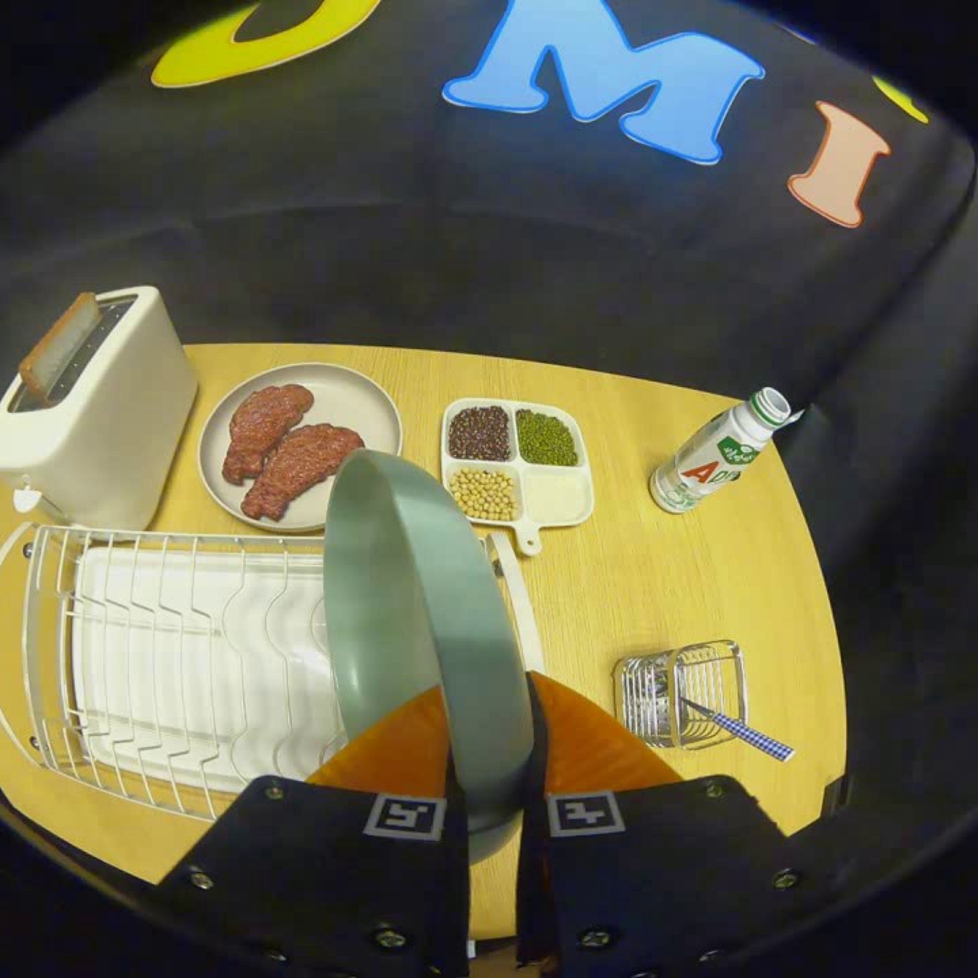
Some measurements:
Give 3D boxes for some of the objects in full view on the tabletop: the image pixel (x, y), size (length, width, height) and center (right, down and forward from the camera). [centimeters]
- white divided tray: [545, 496]; [17.8, 14.7, 2.1]; [3.2, -1.1, 44.6] cm

